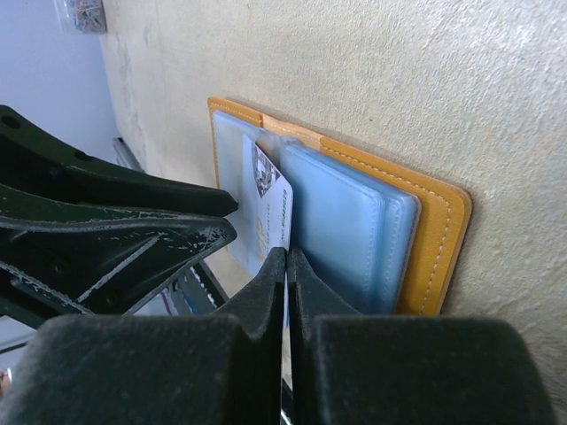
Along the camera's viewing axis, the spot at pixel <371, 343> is 3.2 cm out.
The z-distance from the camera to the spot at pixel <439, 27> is 8.2 cm.
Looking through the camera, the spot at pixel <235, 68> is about 17.8 cm away.
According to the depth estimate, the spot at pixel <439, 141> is 8.9 cm from the camera.
